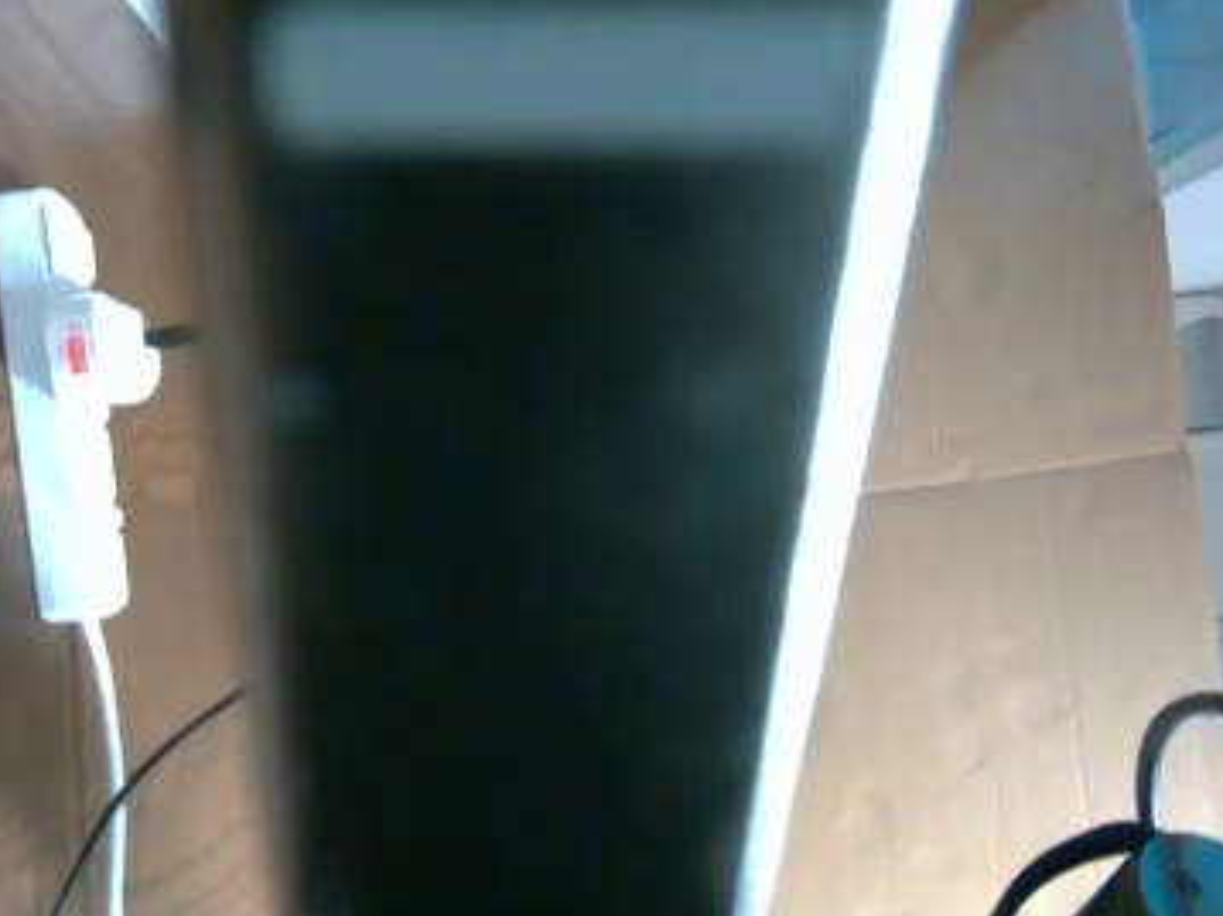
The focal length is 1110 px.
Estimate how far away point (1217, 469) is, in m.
3.036
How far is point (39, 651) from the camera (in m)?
0.523
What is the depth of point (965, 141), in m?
0.917
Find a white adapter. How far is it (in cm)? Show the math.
Location: (70, 333)
Edge pixels: (60, 196), (114, 613)
Span in pixels = √((114 - 60)² + (613 - 196)²) = 420 px
Physical span ≈ 20.7 cm
Depth = focal length · physical span / span in pixels = 1110 · 20.7 / 420 = 54.7 cm
